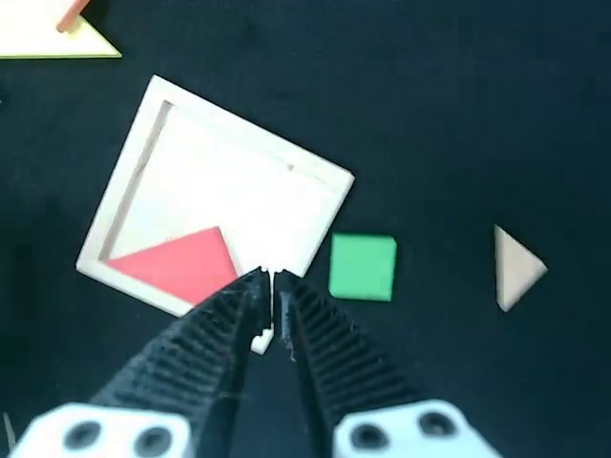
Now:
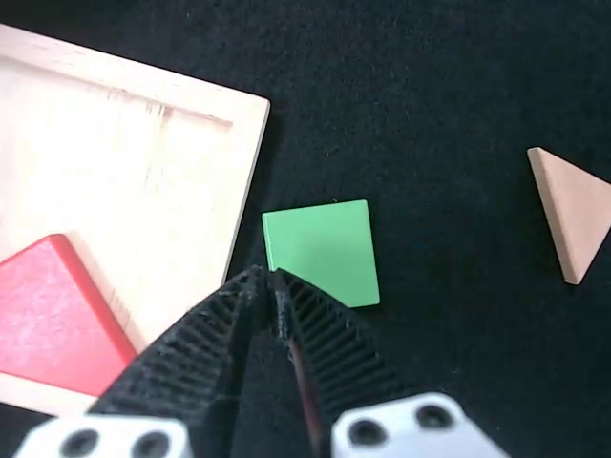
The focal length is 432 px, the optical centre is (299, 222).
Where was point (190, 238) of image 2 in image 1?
[288, 241]
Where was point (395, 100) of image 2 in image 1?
[422, 182]
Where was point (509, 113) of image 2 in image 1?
[487, 201]
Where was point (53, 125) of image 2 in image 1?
[222, 163]
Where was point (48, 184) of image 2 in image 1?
[213, 196]
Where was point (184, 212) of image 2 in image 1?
[288, 226]
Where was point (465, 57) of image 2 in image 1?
[469, 164]
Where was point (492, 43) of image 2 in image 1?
[487, 158]
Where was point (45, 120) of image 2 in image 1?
[218, 159]
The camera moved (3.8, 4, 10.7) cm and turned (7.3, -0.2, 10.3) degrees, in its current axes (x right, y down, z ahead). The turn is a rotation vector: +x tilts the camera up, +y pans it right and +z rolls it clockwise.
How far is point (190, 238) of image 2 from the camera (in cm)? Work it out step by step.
Same point in image 1: (288, 241)
Lens distortion: small
With the camera's turn undone = (288, 241) rotated by (-7.3, 0.2, -10.3) degrees = (298, 298)
Parallax in x = 298 − 190 = 108 px
Pixels from centre = 298 − 299 = -1 px
Depth = (focal length × move right − pixels from centre × move ahead) / parallax = (432 × 3.8 − (-1) × 10.7) / 108 = (1641.6 − (-10.7)) / 108 = 1652.3 / 108 = 15.3 cm
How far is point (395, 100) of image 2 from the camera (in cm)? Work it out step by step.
Same point in image 1: (422, 182)
Lens distortion: small
With the camera's turn undone = (422, 182) rotated by (-7.3, 0.2, -10.3) degrees = (419, 216)
Parallax in y = 216 − 100 = 116 px
Pixels from centre = 216 − 222 = -6 px
Depth = (focal length × move down − pixels from centre × move ahead) / parallax = (432 × 4 − (-6) × 10.7) / 116 = (1728 − (-64.2)) / 116 = 1792.2 / 116 = 15.5 cm
